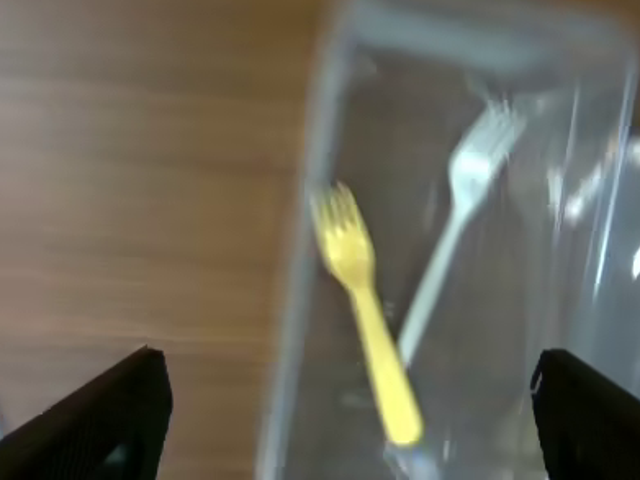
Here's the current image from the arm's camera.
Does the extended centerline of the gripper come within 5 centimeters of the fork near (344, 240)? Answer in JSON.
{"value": false}
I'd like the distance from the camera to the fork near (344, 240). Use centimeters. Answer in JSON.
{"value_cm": 30.7}
